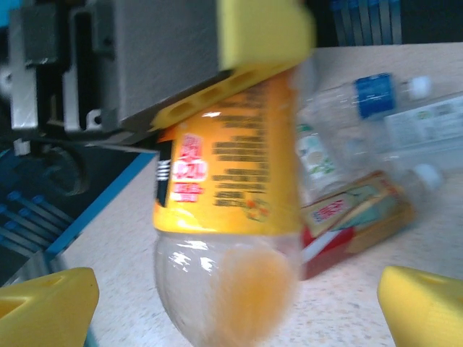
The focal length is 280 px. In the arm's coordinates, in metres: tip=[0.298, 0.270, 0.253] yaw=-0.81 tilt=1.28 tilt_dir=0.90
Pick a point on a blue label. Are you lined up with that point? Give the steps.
Blue label: at (375, 90)
Spot straight below the gripper: (240, 284)
Gap right in the picture ≈ 0.132 m
Gap up in the picture ≈ 0.314 m
Picture right, in the arm's axes = (cos(yaw), sin(yaw)) = (cos(-0.81), sin(-0.81)) = (0.689, -0.724)
Picture up, in the arm's axes = (-sin(yaw), cos(yaw)) = (0.724, 0.689)
Move = gap right · picture right + gap up · picture up = 0.132 · (0.689, -0.724) + 0.314 · (0.724, 0.689) = (0.318, 0.121) m
New position = tip + move = (0.298, 0.270) + (0.318, 0.121) = (0.616, 0.391) m
Distance to move = √(0.318² + 0.121²) = 0.340 m
Lined up (within 0.02 m)? 0.340 ≥ 0.02, so no
